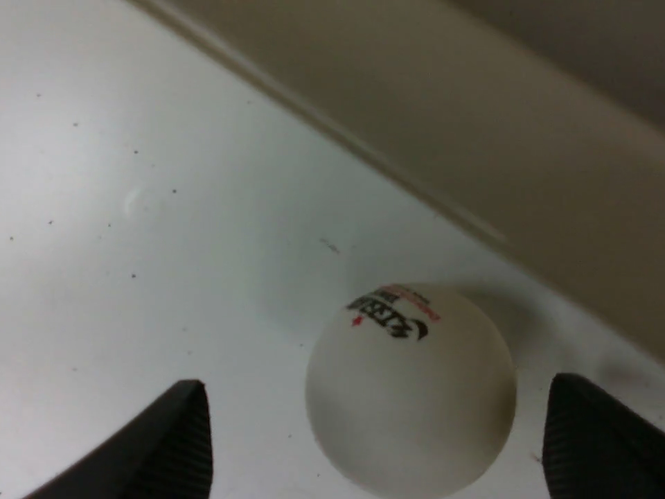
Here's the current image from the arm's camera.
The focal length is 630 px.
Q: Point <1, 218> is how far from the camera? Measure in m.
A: 0.163 m, roughly.
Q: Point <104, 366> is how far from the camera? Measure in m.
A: 0.157 m, roughly.
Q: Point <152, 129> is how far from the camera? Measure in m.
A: 0.154 m, roughly.
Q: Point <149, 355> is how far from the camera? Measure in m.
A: 0.155 m, roughly.
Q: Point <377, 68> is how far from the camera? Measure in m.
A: 0.143 m, roughly.
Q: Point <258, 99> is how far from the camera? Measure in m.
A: 0.149 m, roughly.
